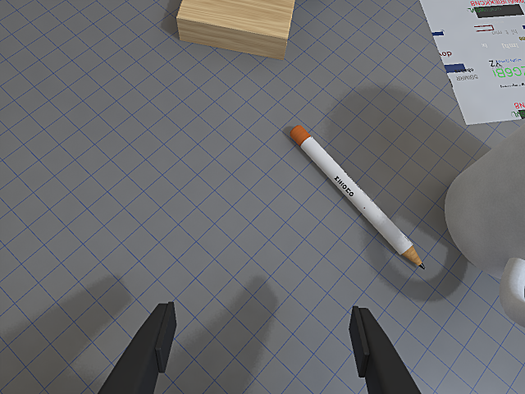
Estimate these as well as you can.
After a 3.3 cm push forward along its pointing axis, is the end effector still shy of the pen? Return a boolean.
True
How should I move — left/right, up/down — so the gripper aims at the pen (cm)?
right by 4.9, up by 0.9
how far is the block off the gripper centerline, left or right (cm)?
left by 1.7
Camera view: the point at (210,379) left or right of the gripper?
left
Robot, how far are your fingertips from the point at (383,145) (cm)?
13.5
